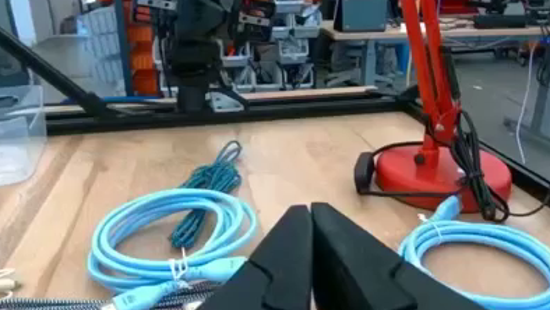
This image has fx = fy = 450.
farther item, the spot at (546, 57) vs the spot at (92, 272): the spot at (546, 57)
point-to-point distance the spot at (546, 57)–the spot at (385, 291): 125 inches
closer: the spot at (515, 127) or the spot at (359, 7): the spot at (359, 7)
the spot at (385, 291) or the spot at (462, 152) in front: the spot at (385, 291)
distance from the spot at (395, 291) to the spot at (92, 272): 13 inches
